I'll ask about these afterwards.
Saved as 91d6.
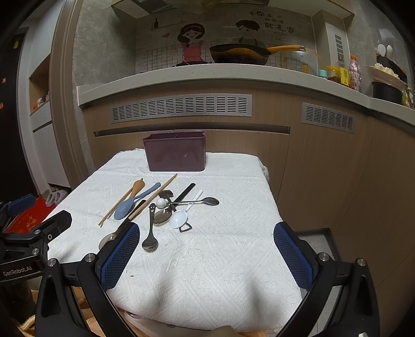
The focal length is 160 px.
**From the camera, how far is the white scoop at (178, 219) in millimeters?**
301 mm.

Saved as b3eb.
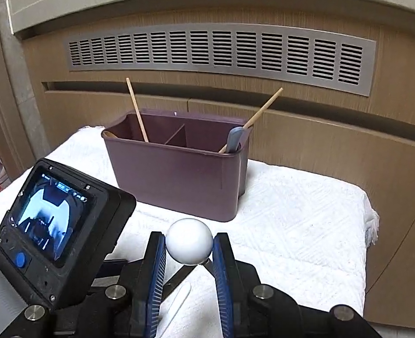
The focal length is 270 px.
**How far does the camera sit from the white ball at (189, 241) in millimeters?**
122 mm.

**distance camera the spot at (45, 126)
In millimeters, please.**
695 mm.

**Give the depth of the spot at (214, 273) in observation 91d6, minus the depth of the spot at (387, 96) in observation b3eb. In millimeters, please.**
-106 mm.

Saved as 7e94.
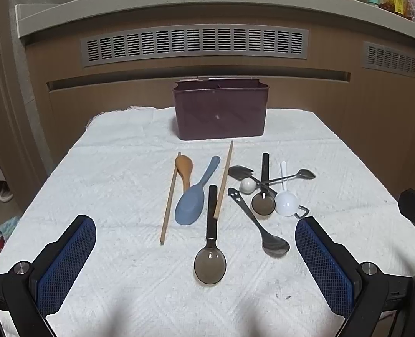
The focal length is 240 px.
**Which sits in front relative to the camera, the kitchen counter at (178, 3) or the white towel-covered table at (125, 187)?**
The white towel-covered table.

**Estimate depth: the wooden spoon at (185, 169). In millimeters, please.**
381 mm.

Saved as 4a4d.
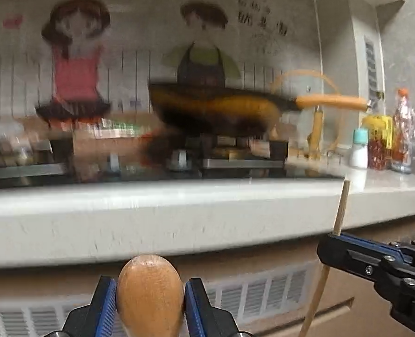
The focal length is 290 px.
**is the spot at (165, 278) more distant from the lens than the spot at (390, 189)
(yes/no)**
No.

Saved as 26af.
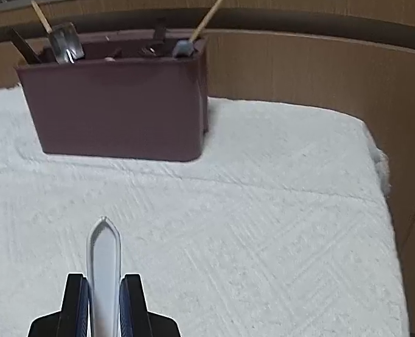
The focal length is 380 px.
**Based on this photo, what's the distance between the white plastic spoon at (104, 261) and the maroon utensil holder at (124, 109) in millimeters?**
211 mm.

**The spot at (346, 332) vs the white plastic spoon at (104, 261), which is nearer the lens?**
The white plastic spoon at (104, 261).

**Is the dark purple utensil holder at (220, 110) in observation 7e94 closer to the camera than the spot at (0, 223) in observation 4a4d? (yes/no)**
No.

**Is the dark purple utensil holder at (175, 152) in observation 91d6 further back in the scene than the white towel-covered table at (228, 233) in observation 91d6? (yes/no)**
Yes.

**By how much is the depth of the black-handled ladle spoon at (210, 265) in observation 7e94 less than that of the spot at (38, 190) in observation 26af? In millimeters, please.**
99 mm.

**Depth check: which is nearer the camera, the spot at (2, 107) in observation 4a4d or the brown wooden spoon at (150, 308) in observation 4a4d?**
The brown wooden spoon at (150, 308) in observation 4a4d.

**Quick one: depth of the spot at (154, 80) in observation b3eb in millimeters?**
459 mm.

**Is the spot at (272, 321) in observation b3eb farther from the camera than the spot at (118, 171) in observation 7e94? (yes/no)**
No.

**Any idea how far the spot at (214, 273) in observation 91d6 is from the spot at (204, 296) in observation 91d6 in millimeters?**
40 mm.

